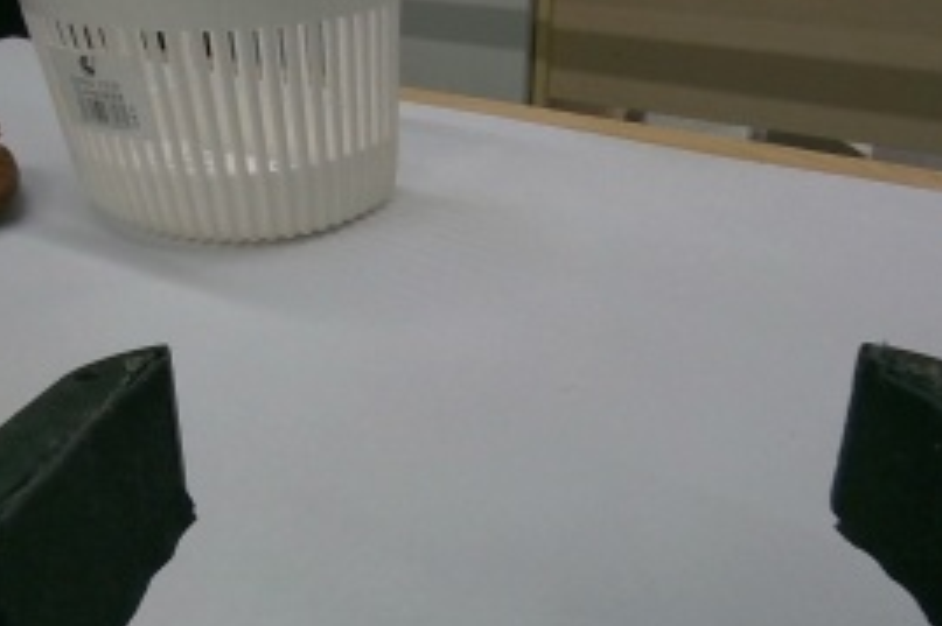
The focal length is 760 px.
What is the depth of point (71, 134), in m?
0.302
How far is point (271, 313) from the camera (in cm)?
25.9
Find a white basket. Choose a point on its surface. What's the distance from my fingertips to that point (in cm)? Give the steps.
Where the fingertips would meet: pixel (503, 376), depth: about 11.2 cm
White basket: pixel (215, 36), depth: about 25.2 cm
Forward = object depth - fingertip depth = 25.2 - 11.2 = 14.0 cm
Right of the fingertips: about -8.4 cm
Down from the fingertips: about -10.5 cm
Total distance = sqrt(forward^2 + right^2 + down^2) = sqrt(14.0^2 + (-8.4)^2 + (-10.5)^2) = 19.4 cm
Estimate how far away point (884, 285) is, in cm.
27.1
